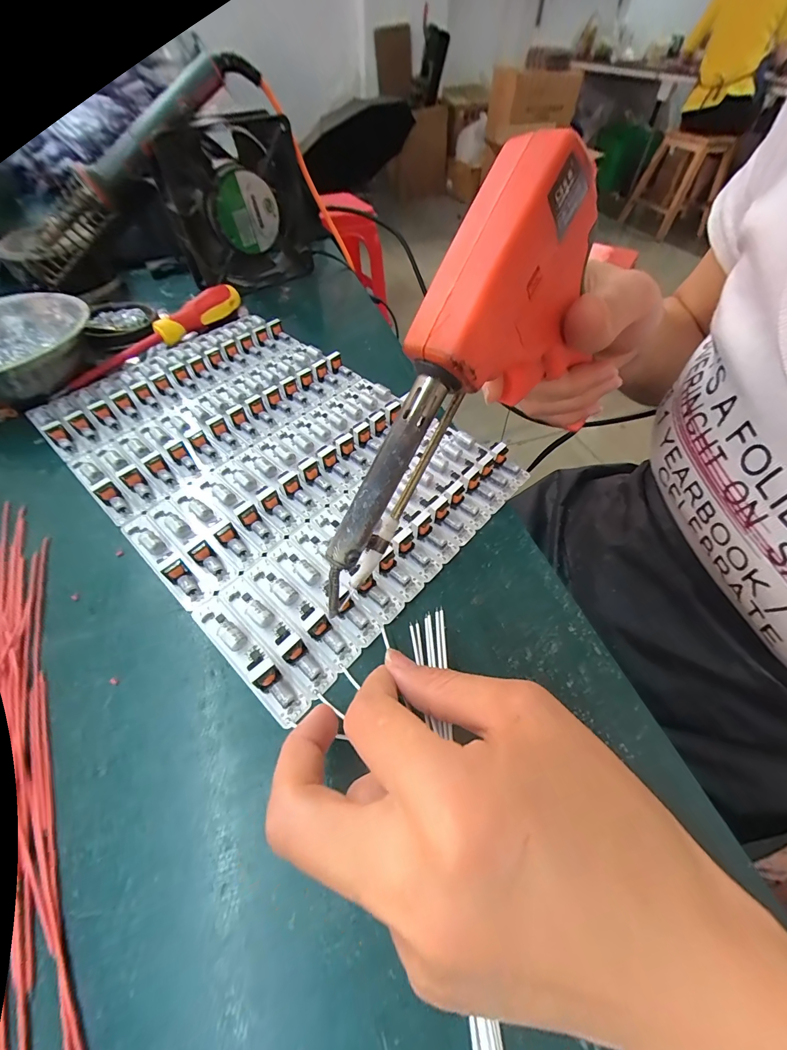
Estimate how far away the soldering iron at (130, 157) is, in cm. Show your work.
Edges: (236, 55), (25, 281)
True span parallel to the image plane ≈ 25.3 cm
Apparent span = sqrt((236 - 25)^2 + (281 - 55)^2) = 309 px
Focal length ≈ 380 px
Distance = focal length * true span / apparent span = 380 * 25.3 / 309 = 31.1 cm
